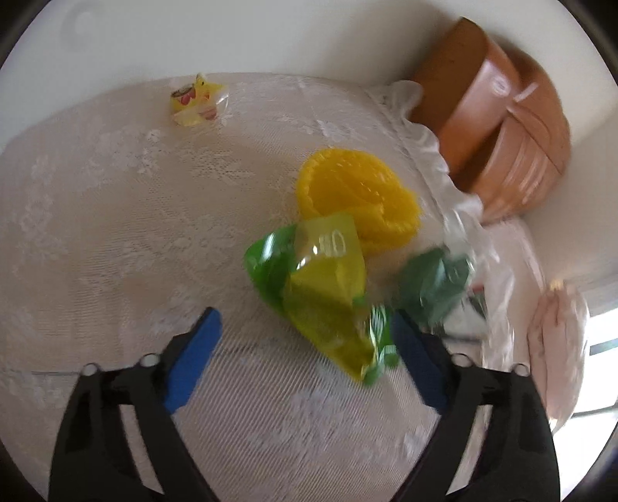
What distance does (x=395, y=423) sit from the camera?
0.136m

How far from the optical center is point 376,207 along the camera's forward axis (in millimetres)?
133

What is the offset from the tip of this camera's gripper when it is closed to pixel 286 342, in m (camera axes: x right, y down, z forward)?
(-0.011, 0.020, 0.006)

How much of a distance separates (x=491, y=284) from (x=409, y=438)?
0.587ft

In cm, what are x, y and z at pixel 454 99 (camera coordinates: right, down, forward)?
(18.9, -19.3, 21.1)

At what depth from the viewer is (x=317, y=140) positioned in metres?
0.206

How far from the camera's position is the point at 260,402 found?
0.119 meters

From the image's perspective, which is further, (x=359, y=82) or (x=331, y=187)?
(x=359, y=82)

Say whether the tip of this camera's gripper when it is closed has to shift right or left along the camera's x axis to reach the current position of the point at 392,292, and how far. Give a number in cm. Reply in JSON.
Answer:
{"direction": "right", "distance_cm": 6.6}

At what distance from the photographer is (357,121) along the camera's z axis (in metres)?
0.240

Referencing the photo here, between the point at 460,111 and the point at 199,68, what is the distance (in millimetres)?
328

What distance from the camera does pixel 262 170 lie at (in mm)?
174

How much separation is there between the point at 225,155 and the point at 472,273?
20.7cm

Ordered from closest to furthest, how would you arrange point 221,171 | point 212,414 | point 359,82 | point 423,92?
point 212,414
point 221,171
point 423,92
point 359,82

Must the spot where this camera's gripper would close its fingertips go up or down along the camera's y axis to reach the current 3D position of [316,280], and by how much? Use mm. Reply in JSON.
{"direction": "up", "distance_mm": 22}

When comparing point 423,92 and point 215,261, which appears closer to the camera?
point 215,261

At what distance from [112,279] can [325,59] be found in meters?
0.329

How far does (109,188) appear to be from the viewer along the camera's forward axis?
13.0cm

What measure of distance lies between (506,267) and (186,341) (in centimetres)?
31.9

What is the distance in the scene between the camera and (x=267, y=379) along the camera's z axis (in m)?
0.125

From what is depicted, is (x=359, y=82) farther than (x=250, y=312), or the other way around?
(x=359, y=82)

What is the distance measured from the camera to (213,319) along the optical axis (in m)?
0.096

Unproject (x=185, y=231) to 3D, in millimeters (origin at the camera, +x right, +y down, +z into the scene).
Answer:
(-77, -13, 140)

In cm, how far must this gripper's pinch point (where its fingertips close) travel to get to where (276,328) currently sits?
2.1

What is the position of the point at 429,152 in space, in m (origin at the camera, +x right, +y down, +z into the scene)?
(0.153, -0.122, 0.247)

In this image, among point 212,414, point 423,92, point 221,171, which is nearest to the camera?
point 212,414

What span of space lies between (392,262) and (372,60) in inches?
11.15
